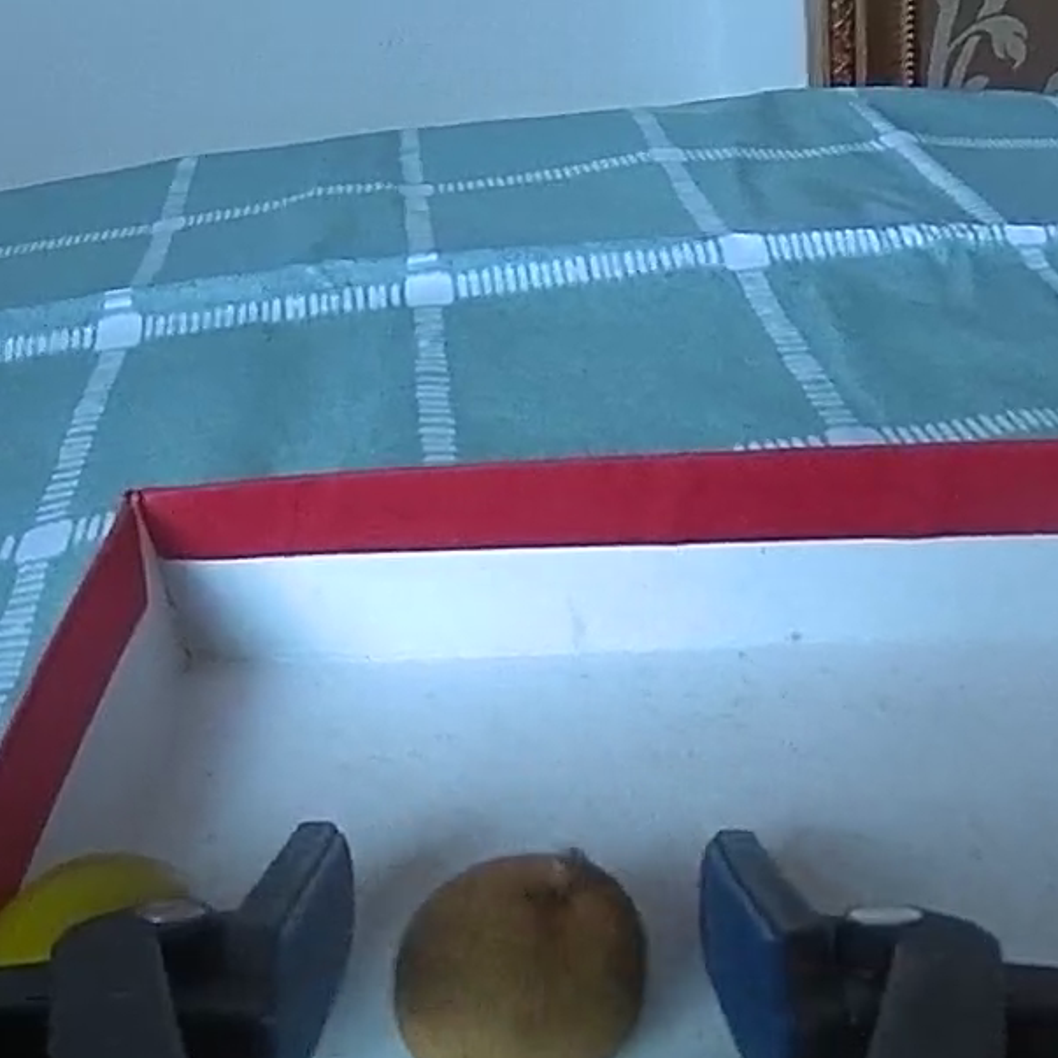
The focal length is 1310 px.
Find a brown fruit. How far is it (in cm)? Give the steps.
Location: (523, 974)
Edges: (394, 988), (646, 967)
Size in pixels = sqrt((646 - 394)**2 + (988 - 967)**2) = 253 px
Physical size ~ 3.0 cm
Depth = focal length * physical size / size in pixels = 1310 * 3.0 / 253 = 15.5 cm
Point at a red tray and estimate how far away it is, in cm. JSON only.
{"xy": [918, 492], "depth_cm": 21.0}
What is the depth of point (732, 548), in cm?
21.3
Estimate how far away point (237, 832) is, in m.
0.19
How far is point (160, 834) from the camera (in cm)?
19.0
